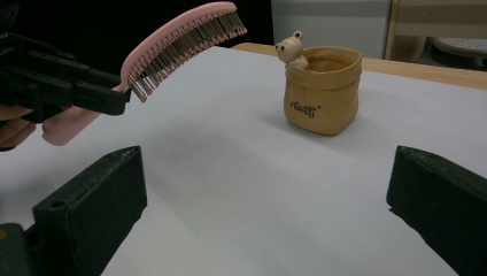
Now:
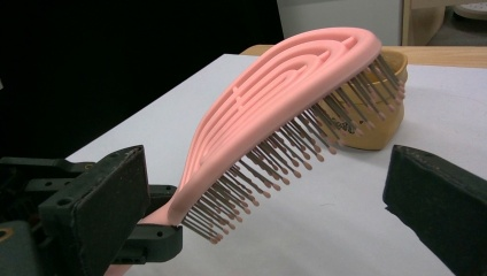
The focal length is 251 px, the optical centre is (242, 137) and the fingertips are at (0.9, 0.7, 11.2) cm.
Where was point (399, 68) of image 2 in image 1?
[351, 63]
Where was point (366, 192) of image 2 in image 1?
[322, 169]
